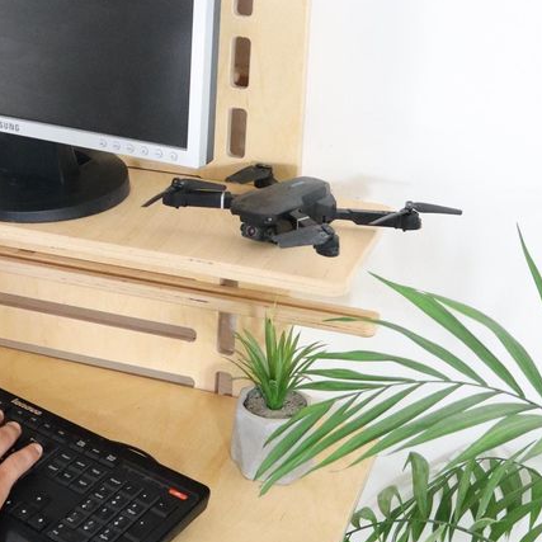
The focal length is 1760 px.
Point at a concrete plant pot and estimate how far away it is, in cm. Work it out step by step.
Pixel: (260, 430)
Edges: (248, 477), (262, 395)
Size in pixels = sqrt((262 - 248)**2 + (477 - 395)**2) = 83 px
Physical size ~ 8.8 cm
Depth = focal length * physical size / size in pixels = 1760 * 8.8 / 83 = 186.6 cm
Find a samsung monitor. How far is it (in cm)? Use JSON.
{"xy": [34, 0], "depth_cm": 181.9}
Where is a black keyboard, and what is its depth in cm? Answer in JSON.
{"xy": [57, 494], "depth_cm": 180.2}
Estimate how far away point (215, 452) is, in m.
1.924
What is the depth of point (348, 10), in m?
1.927
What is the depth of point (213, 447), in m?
1.934
